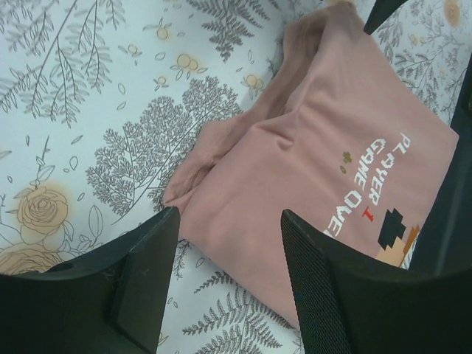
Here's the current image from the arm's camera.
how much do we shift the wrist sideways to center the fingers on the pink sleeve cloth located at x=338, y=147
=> Right by 8.8 centimetres
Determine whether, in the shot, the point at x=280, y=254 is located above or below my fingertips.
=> Below
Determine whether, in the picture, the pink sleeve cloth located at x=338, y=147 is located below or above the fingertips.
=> Above
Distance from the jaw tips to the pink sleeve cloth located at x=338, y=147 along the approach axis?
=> Roughly 8.8 centimetres
